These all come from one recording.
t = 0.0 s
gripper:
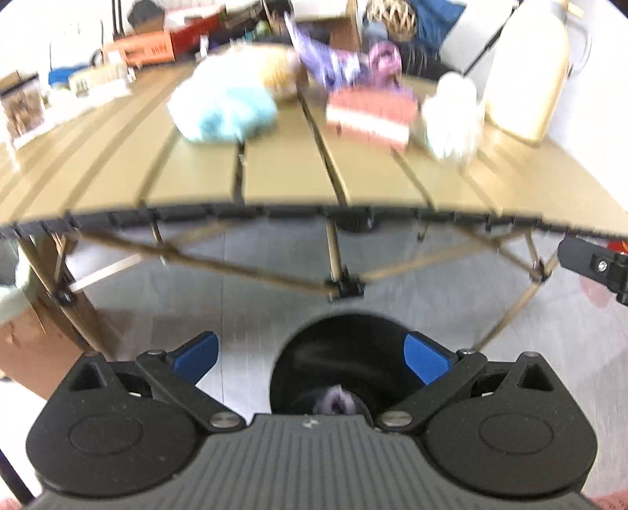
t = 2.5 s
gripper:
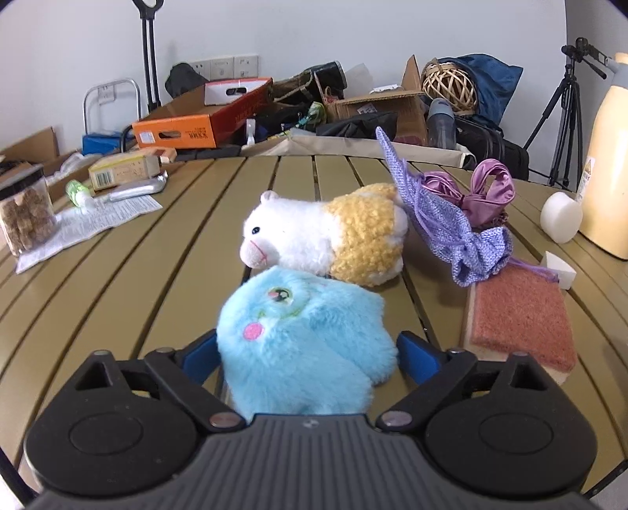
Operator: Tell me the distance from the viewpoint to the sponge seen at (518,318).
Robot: 132 millimetres
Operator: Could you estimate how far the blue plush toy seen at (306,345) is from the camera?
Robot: 115 millimetres
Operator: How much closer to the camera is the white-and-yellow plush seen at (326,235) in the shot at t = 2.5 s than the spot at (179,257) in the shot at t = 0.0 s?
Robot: 94 millimetres
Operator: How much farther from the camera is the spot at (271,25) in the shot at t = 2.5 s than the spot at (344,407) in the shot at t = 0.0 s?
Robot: 263 millimetres
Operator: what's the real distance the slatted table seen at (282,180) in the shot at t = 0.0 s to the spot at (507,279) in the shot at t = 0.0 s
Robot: 978 millimetres
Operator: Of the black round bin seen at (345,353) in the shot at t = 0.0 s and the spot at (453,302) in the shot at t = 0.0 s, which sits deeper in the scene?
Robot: the spot at (453,302) in the shot at t = 0.0 s
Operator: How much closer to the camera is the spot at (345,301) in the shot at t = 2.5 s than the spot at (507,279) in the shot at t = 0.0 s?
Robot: 718 millimetres
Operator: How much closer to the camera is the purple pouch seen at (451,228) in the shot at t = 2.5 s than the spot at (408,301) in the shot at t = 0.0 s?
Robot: 585 millimetres
